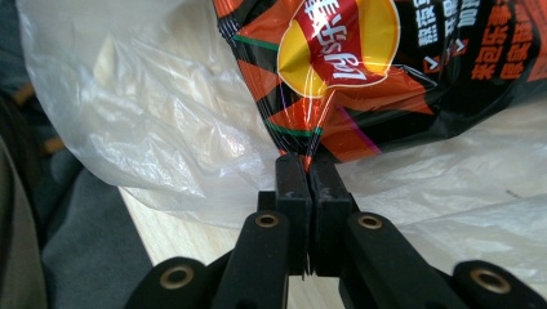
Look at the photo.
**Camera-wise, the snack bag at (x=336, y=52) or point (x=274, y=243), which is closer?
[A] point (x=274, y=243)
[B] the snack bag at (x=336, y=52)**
[A]

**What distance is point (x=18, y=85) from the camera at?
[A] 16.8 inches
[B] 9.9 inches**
[B]

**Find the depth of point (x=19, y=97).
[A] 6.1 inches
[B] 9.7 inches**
[B]

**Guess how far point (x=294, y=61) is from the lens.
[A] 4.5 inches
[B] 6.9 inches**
[A]

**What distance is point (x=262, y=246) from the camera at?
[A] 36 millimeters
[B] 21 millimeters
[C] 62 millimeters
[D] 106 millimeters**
[C]

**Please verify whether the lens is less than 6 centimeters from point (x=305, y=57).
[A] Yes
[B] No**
[B]

